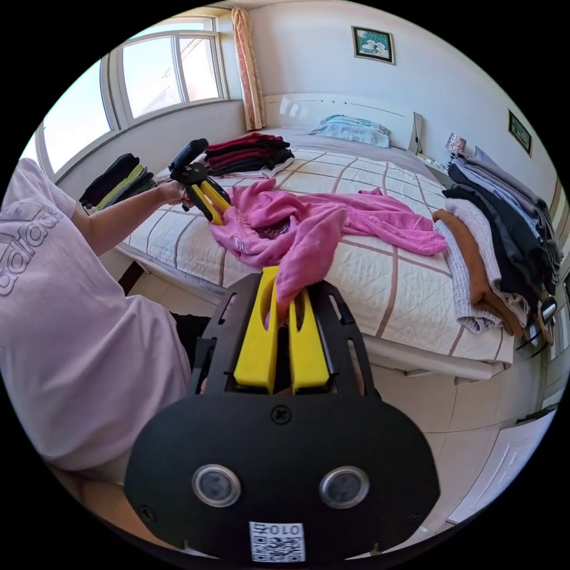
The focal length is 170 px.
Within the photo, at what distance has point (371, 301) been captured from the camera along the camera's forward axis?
0.890 feet

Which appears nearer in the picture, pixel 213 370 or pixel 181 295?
pixel 213 370

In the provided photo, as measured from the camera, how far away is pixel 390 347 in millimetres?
285

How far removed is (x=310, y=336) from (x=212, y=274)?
1.167 ft

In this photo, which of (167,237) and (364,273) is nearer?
(364,273)

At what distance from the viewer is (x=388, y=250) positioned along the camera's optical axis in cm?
31.0

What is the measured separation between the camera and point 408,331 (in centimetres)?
25.2

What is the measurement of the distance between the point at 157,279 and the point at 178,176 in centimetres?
108.5

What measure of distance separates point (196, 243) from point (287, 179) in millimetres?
384

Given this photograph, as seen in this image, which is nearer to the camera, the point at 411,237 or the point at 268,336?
the point at 268,336

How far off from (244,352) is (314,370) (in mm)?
31

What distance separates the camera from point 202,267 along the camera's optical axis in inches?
14.83

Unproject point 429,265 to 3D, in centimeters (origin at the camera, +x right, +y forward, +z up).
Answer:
(31.3, 27.9, 5.3)

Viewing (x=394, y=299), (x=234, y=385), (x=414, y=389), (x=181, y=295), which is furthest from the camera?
(x=181, y=295)

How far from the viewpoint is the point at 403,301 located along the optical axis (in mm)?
256

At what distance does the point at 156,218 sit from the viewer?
0.464 metres

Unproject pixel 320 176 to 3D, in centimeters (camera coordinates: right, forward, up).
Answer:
(13.0, 52.8, 42.4)

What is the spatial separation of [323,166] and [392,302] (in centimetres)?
65.1

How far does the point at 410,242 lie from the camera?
298 millimetres

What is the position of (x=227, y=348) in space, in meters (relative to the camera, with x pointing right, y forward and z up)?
(-0.026, 0.069, -0.026)

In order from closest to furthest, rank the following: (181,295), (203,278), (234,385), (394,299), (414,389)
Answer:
(234,385) → (394,299) → (203,278) → (414,389) → (181,295)

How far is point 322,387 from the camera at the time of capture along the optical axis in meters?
0.060

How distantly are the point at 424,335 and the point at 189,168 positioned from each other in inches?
23.60
